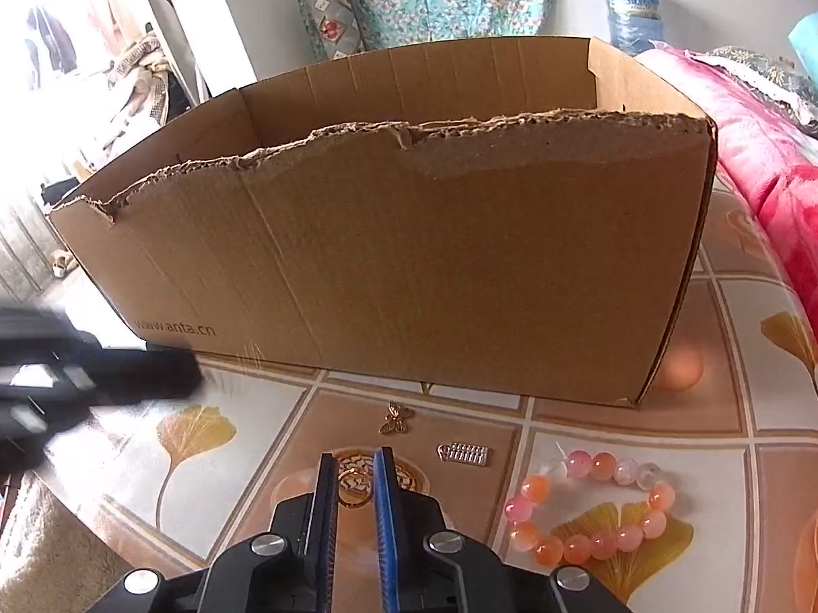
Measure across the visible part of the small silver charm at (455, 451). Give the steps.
Real span ~ 2.1 cm
Edges: (436, 449), (490, 457)
Apparent span = sqrt((490 - 436)**2 + (457 - 449)**2) = 55 px
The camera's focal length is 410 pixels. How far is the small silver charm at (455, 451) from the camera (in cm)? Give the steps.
Depth = focal length * real span / apparent span = 410 * 2.1 / 55 = 15.7 cm
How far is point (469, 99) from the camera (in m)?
0.26
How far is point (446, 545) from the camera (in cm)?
7.7
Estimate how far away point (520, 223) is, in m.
0.10
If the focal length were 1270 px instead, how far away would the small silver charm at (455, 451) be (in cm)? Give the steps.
Depth = focal length * real span / apparent span = 1270 * 2.1 / 55 = 48.5 cm
